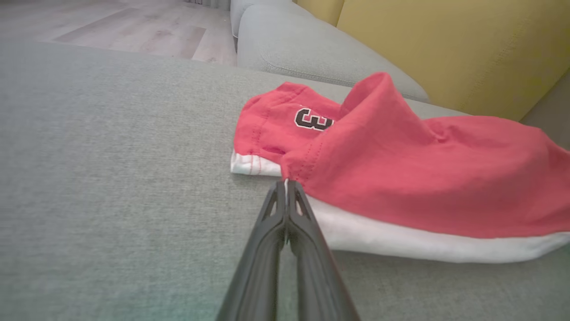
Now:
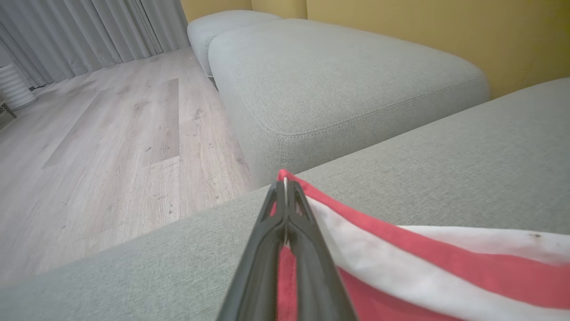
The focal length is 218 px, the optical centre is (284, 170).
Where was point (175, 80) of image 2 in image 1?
[203, 29]
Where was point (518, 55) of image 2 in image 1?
[455, 96]
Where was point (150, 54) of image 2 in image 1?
[189, 1]
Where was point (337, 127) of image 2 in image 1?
[310, 76]
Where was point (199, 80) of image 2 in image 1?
[224, 39]
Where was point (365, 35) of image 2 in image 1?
[366, 48]
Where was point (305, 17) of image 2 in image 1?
[335, 24]
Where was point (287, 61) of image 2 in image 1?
[299, 33]
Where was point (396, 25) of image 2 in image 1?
[392, 53]
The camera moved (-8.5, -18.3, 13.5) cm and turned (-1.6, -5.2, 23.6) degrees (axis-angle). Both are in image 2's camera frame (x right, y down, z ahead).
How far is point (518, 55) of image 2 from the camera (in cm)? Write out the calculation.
Match in image 1: (455, 96)
Lens distortion: too large to triangulate
Estimated depth ≈ 45.1 cm
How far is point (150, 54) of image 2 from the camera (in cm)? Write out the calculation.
Match in image 1: (189, 1)
Lens distortion: small
Without the rotation = (189, 1) rotated by (1.6, 5.2, -23.6) degrees = (151, 47)
Disparity in y = 47 − 54 = -7 px, too small to triangulate
Estimated depth ≈ 271.3 cm
